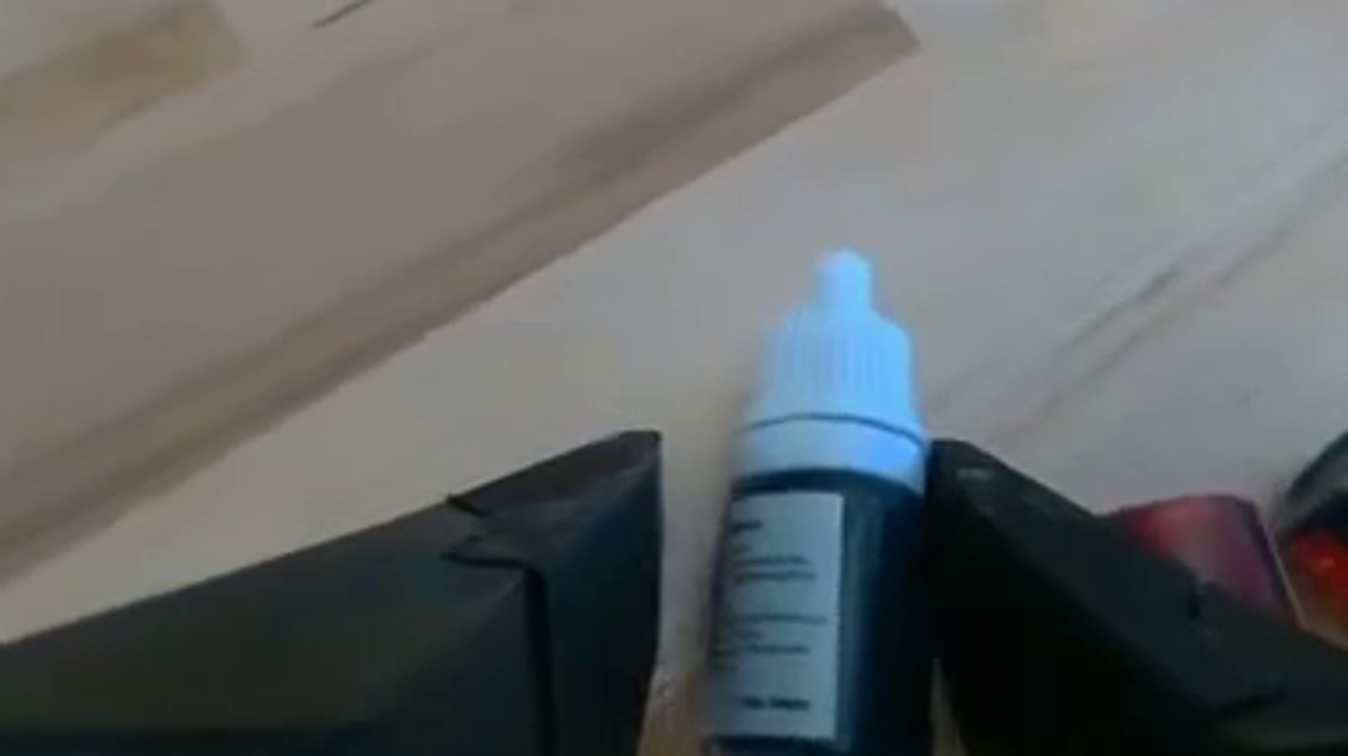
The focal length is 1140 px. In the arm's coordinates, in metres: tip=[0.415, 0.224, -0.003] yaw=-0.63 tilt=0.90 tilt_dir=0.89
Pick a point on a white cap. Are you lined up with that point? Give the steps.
White cap: at (835, 421)
Where the gripper would land, going straight down: (805, 482)
Gap right in the picture ≈ 0.001 m
Gap up in the picture ≈ 0.002 m
Picture right, in the arm's axes = (cos(yaw), sin(yaw)) = (cos(-0.63), sin(-0.63)) = (0.808, -0.589)
Picture up, in the arm's axes = (-sin(yaw), cos(yaw)) = (0.589, 0.808)
Move = gap right · picture right + gap up · picture up = 0.001 · (0.808, -0.589) + 0.002 · (0.589, 0.808) = (0.002, 0.001) m
Target = tip + move = (0.415, 0.224) + (0.002, 0.001) = (0.417, 0.225) m
Distance to move = √(0.002² + 0.001²) = 0.002 m
Lined up (within 0.02 m)? 0.002 < 0.02, so yes
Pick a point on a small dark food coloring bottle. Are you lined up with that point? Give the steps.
Small dark food coloring bottle: at (821, 670)
Where the gripper would land, going straight down: (805, 482)
Gap right in the picture ≈ 0.000 m
Gap up in the picture ≈ -0.020 m
Picture right, in the arm's axes = (cos(yaw), sin(yaw)) = (cos(-0.63), sin(-0.63)) = (0.808, -0.589)
Picture up, in the arm's axes = (-sin(yaw), cos(yaw)) = (0.589, 0.808)
Move = gap right · picture right + gap up · picture up = 0.000 · (0.808, -0.589) + (-0.020) · (0.589, 0.808) = (-0.012, -0.016) m
Target = tip + move = (0.415, 0.224) + (-0.012, -0.016) = (0.403, 0.208) m
Distance to move = √((-0.012)² + (-0.016)²) = 0.02000 m
Lined up (within 0.02 m)? 0.02000 ≥ 0.02, so no
